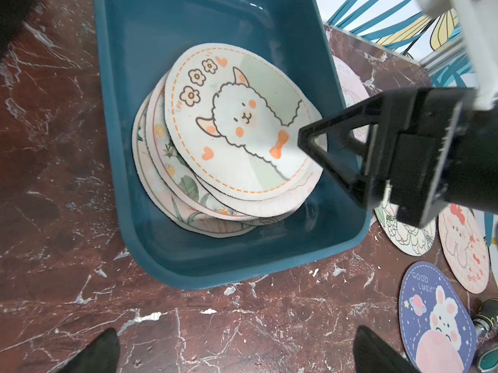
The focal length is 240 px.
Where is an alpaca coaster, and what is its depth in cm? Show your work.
Location: (240, 111)
Opposite edges: (168, 76), (307, 168)
Apparent size = √((307 − 168)² + (168 − 76)²) = 167 px
True size ≈ 17.7 cm
Depth = focal length × true size / apparent size = 240 × 17.7 / 167 = 25.4 cm
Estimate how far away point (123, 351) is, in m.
0.191
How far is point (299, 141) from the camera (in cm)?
20.1
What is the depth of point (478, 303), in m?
0.453
